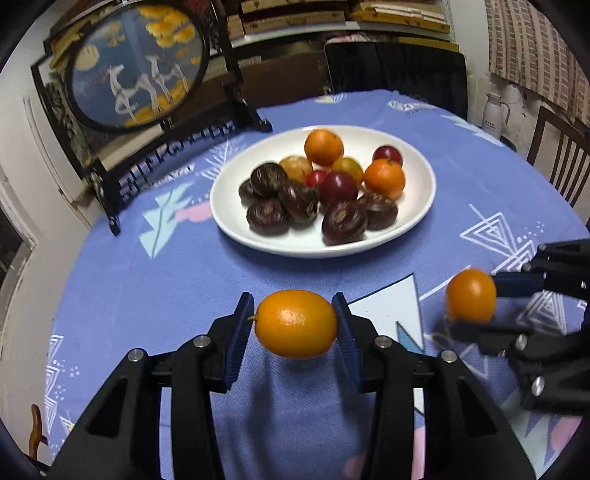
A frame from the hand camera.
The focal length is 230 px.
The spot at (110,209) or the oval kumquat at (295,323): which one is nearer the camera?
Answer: the oval kumquat at (295,323)
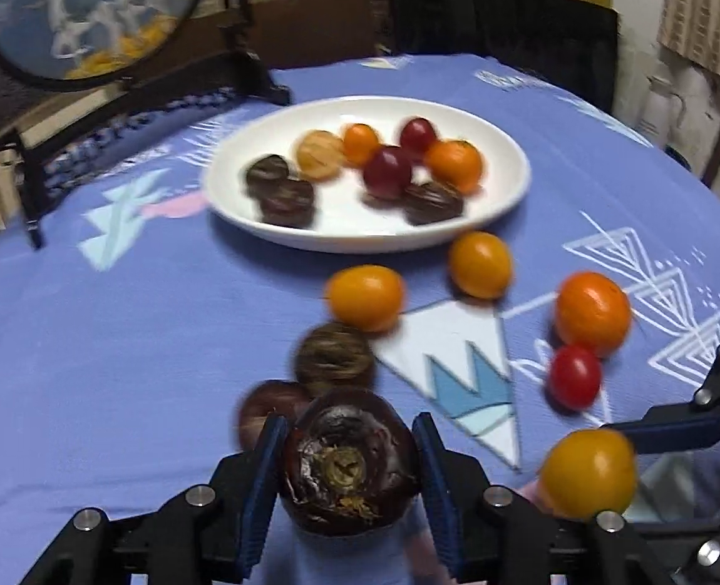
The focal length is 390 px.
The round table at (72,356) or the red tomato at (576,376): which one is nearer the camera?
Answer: the red tomato
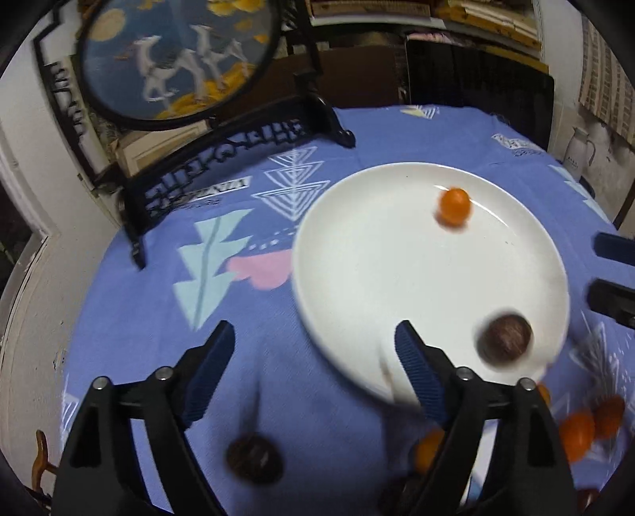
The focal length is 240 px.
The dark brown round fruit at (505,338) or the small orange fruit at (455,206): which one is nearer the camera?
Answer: the dark brown round fruit
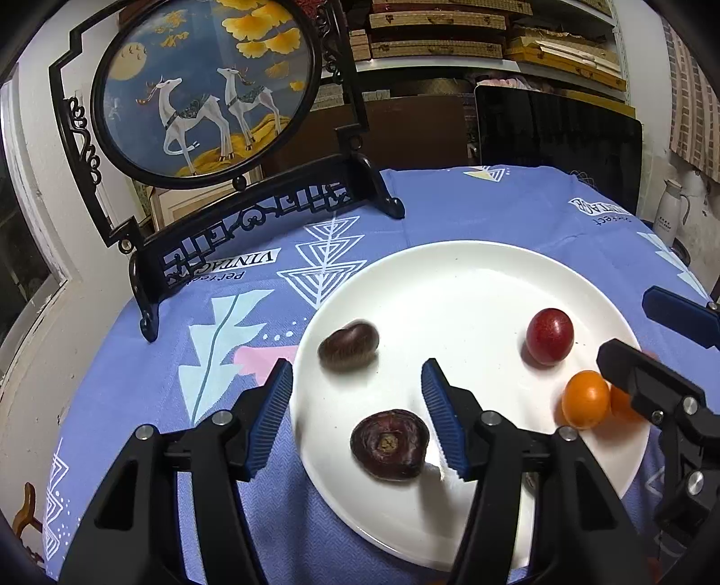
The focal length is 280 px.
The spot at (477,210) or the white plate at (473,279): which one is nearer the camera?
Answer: the white plate at (473,279)
